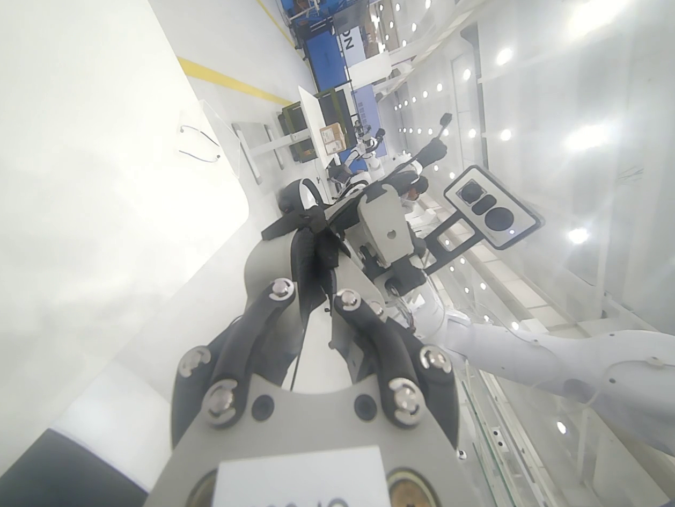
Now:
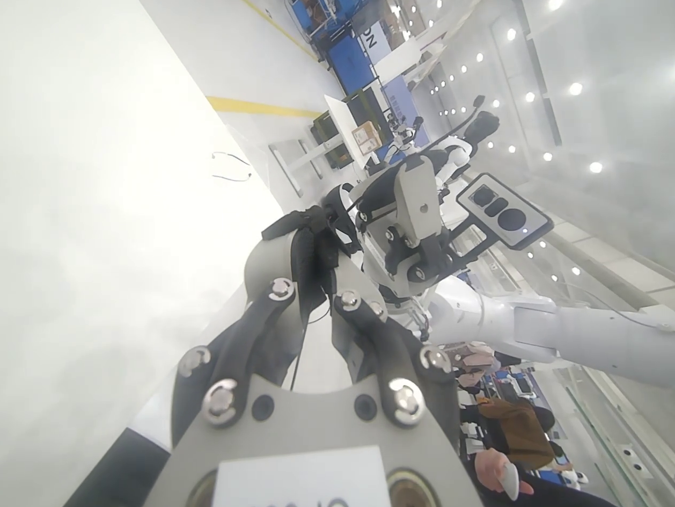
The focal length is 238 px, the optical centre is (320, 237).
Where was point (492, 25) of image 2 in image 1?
[453, 61]
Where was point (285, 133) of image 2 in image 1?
[251, 114]
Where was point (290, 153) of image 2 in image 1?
[254, 137]
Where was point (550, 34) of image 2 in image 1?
[495, 83]
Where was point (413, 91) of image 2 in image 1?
[380, 102]
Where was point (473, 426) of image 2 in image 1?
hidden
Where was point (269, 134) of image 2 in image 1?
[233, 111]
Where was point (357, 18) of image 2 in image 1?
[339, 17]
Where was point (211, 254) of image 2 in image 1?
[171, 237]
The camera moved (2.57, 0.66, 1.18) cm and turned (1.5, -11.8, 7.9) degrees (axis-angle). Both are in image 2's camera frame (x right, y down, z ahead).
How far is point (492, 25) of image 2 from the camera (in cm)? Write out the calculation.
Same point in image 1: (453, 61)
Lens distortion: small
Corrected for the turn = (453, 61) rotated by (-1.5, 11.8, -7.9) degrees = (492, 25)
Parallax in x = 492 - 492 = 0 px, too small to triangulate
Depth by eye ≈ 493.9 cm
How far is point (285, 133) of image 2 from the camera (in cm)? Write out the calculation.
Same point in image 1: (251, 114)
Lens distortion: small
Corrected for the turn = (251, 114) rotated by (-1.5, 11.8, -7.9) degrees = (287, 134)
Parallax in x = 287 - 285 = 2 px, too small to triangulate
Depth by eye ≈ 240.4 cm
